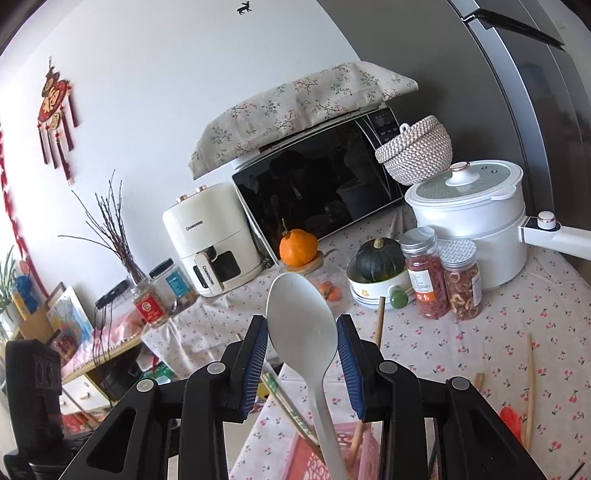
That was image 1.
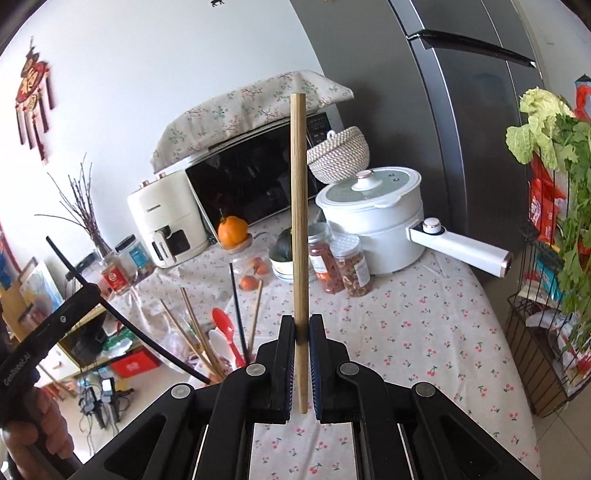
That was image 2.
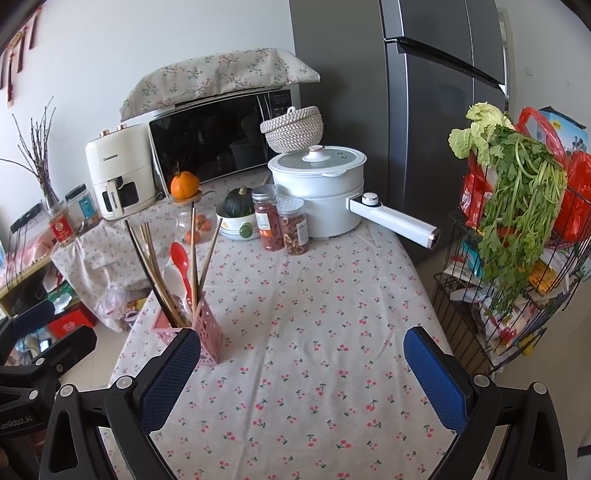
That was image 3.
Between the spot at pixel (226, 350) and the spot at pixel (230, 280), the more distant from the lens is the spot at pixel (230, 280).
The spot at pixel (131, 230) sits 30.0cm from the camera.
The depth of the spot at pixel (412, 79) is 48.3cm.
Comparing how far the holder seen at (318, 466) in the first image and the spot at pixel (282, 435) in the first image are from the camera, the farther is the spot at pixel (282, 435) in the first image.
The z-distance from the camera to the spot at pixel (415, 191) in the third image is 67.4cm.
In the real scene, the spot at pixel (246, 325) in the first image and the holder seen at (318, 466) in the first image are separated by 51.4cm, point to point.
